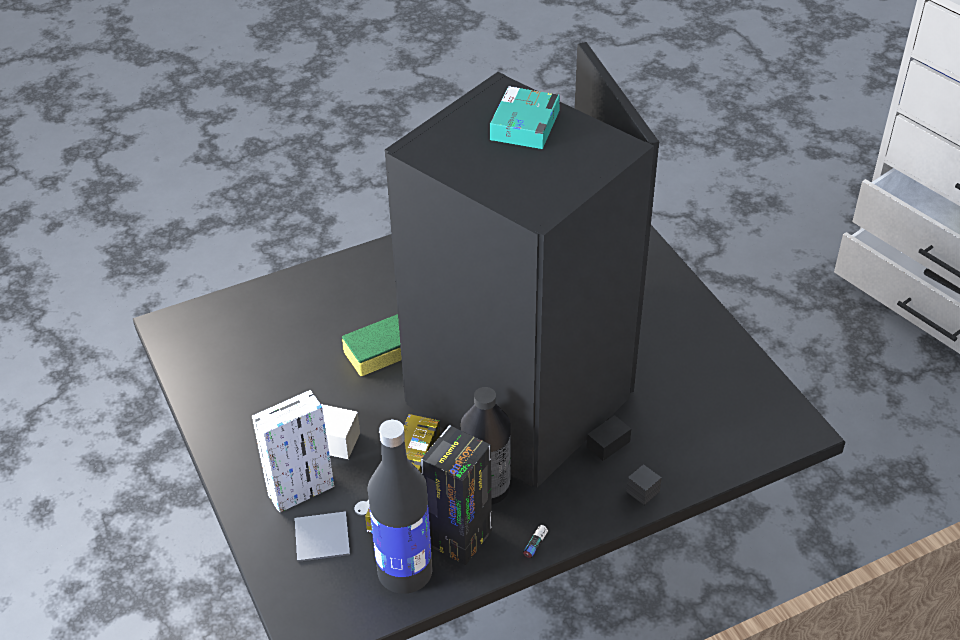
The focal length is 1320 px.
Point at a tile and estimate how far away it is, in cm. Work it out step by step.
Pixel: (321, 536)
Endpoints: (296, 539), (347, 533)
Span in the image = √((347 − 296)² + (539 − 533)²) = 51 px
Actual span ≈ 7.1 cm
Distance = focal length × actual span / span in the image = 1320 × 7.1 / 51 = 183.8 cm
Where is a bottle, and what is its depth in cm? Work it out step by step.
Pixel: (399, 516)
Endpoints: (370, 509), (427, 504)
Span in the image = √((427 − 370)² + (509 − 504)²) = 57 px
Actual span ≈ 7.3 cm
Distance = focal length × actual span / span in the image = 1320 × 7.3 / 57 = 169.1 cm
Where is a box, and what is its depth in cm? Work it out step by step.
Pixel: (458, 493)
Endpoints: (427, 495), (491, 494)
Span in the image = √((491 − 427)² + (495 − 494)²) = 64 px
Actual span ≈ 9.1 cm
Distance = focal length × actual span / span in the image = 1320 × 9.1 / 64 = 187.7 cm
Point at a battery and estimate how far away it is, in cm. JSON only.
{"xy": [535, 541], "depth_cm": 184.8}
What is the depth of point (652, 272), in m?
2.254
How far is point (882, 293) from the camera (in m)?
3.096
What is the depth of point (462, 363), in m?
1.870
